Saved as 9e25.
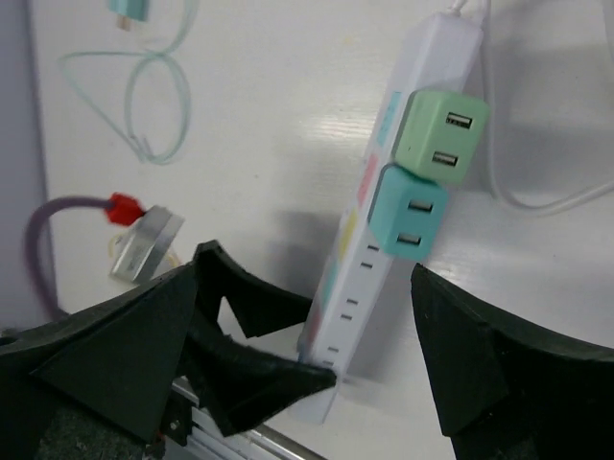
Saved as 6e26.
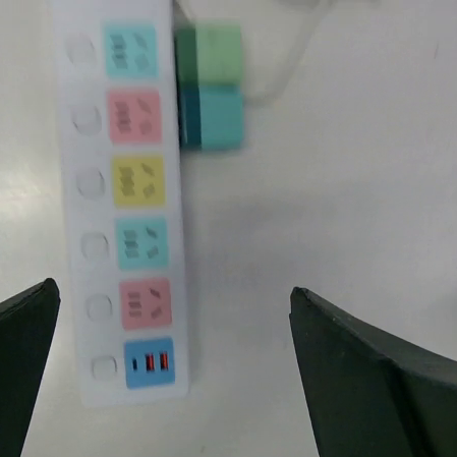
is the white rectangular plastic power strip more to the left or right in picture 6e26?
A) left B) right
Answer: A
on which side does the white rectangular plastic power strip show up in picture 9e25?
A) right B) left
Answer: A
